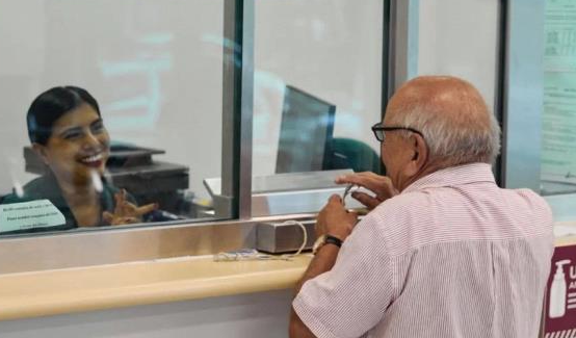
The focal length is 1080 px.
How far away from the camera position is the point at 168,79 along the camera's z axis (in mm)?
4997

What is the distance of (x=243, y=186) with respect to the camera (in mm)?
2817

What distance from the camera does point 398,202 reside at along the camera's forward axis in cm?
228

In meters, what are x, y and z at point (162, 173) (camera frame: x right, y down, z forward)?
(-0.43, 0.01, 3.68)

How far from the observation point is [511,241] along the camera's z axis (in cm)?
232

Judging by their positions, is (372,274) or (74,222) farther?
(74,222)

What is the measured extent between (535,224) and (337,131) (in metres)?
1.17

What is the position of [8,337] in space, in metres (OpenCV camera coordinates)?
(-0.58, 0.35, 2.24)

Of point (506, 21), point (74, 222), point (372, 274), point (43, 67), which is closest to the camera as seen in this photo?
point (372, 274)

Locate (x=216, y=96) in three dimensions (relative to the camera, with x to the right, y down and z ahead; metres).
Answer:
(-0.26, -0.27, 3.96)

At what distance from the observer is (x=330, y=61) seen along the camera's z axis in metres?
4.94

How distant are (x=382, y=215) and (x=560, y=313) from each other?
961mm

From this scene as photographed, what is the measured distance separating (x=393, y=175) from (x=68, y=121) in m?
1.46

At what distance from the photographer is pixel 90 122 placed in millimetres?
3572

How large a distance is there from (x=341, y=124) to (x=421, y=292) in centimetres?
152

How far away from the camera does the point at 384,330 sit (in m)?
2.29

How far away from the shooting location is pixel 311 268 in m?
2.41

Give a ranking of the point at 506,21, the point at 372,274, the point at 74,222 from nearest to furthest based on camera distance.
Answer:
the point at 372,274 < the point at 74,222 < the point at 506,21

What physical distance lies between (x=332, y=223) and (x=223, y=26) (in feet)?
2.36

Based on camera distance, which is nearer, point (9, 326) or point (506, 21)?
point (9, 326)

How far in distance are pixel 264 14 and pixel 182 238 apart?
2.46 meters

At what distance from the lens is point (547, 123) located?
11.7 ft

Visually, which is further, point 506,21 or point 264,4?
point 264,4
